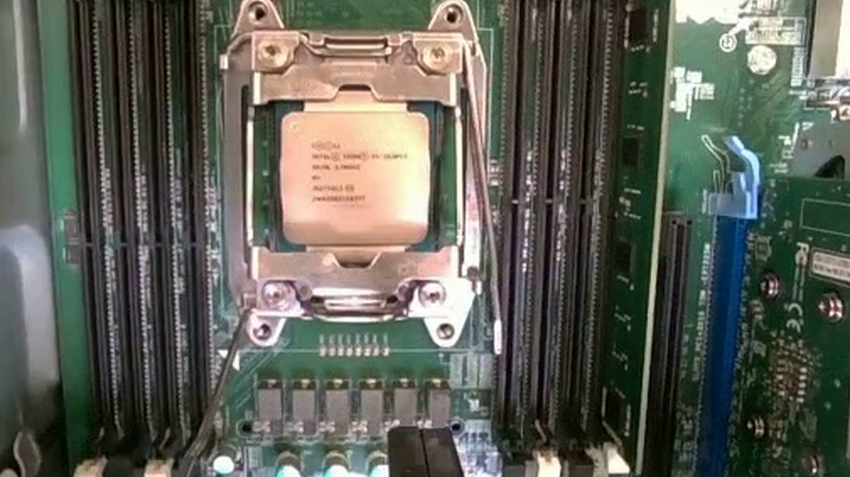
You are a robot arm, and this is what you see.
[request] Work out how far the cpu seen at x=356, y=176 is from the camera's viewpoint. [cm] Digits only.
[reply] 19
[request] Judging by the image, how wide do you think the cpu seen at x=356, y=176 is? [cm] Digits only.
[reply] 4
